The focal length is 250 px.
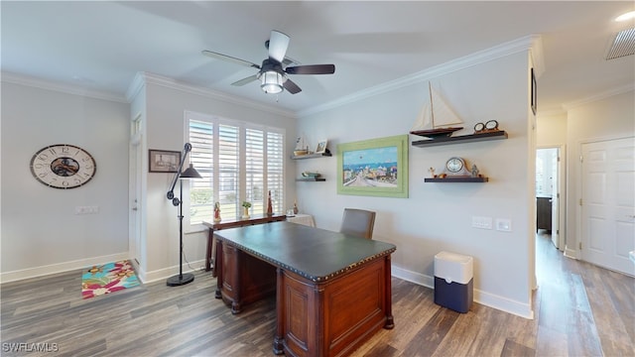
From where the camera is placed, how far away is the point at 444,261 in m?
2.70

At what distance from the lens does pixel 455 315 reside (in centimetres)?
256

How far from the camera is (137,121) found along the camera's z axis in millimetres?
3988

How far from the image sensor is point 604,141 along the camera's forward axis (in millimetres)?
3961

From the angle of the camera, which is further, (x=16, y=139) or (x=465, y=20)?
(x=16, y=139)

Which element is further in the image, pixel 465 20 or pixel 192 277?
pixel 192 277

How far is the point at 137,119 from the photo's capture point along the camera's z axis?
155 inches

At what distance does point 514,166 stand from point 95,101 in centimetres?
594

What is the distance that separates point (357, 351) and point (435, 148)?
2472mm

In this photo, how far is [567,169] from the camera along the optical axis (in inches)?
179

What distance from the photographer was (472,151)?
9.48 ft

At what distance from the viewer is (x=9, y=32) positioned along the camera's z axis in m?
2.41

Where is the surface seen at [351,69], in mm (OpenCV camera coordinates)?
(446, -1417, 3225)

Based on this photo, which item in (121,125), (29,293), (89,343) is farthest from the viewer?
(121,125)

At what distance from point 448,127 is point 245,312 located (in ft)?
10.1

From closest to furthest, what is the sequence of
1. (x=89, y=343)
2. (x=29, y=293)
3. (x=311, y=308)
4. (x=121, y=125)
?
(x=311, y=308)
(x=89, y=343)
(x=29, y=293)
(x=121, y=125)

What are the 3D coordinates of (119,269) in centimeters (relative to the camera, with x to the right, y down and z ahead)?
(-305, 140, 381)

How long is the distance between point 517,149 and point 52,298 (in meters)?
5.49

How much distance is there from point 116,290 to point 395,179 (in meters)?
3.95

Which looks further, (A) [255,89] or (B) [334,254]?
(A) [255,89]

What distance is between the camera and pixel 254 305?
277 cm

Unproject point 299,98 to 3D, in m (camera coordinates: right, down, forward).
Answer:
(-0.32, -1.40, 4.32)

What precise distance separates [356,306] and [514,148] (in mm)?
2299
